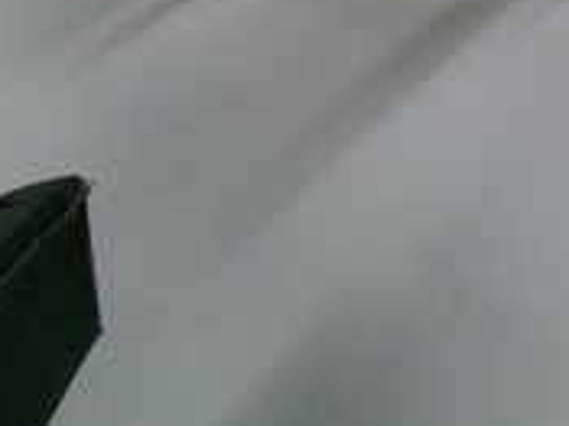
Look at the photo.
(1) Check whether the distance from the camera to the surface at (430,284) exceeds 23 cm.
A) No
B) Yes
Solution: A
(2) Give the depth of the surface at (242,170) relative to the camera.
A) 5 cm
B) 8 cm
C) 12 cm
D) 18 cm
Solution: D
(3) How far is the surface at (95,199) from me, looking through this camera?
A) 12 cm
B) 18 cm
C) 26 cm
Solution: B
